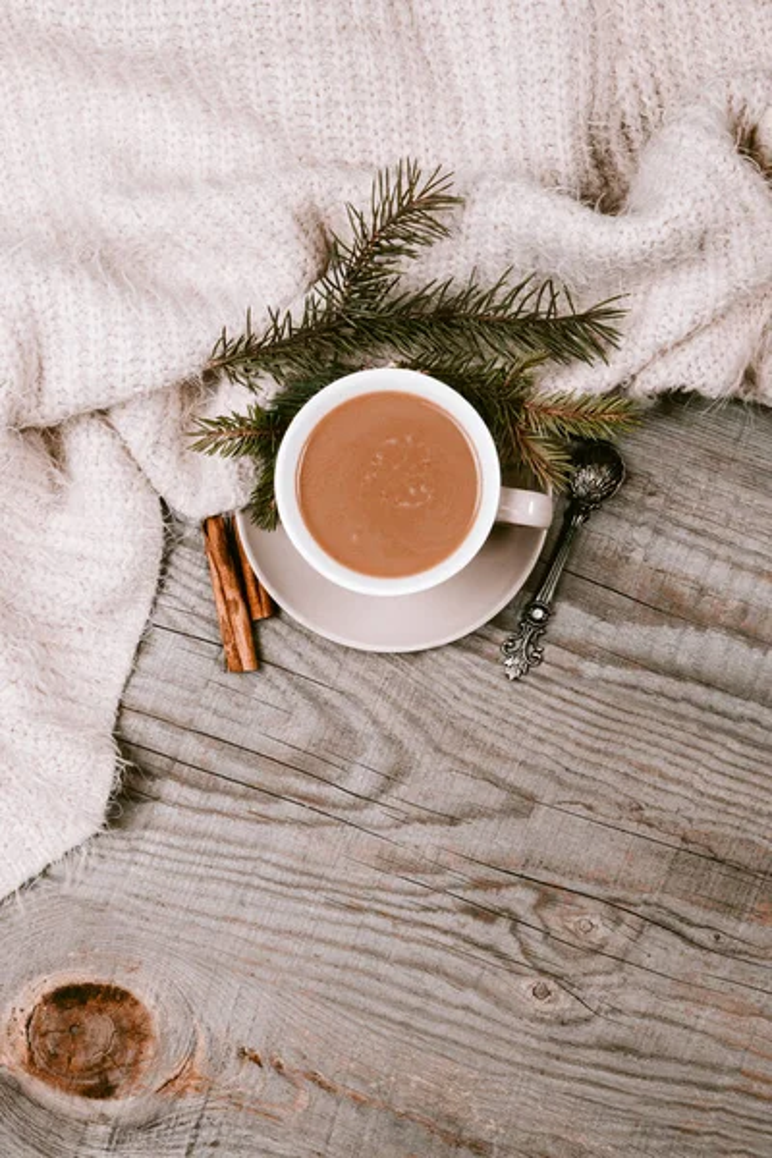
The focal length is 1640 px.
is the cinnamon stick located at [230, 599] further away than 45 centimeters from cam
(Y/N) Y
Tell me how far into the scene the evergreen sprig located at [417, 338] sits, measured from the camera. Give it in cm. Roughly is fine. 72 centimeters
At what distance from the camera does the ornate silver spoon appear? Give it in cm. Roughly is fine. 79 centimeters
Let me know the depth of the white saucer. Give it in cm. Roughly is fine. 77 centimeters
